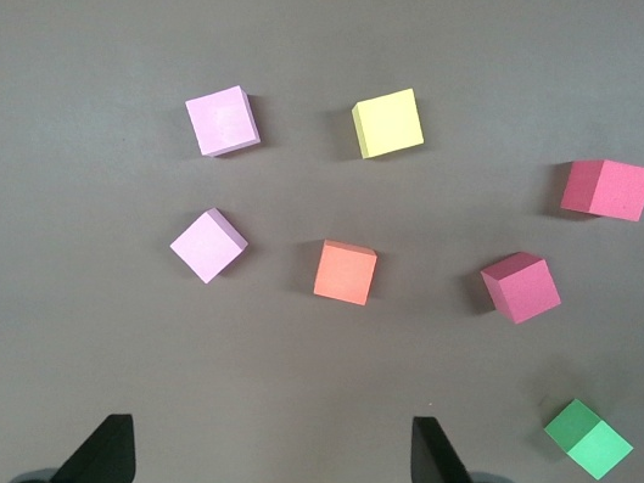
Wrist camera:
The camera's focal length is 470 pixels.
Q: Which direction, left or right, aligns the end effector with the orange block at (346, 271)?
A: right
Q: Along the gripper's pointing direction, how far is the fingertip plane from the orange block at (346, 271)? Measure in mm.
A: 388 mm
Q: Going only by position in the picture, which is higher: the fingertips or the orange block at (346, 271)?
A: the orange block at (346, 271)
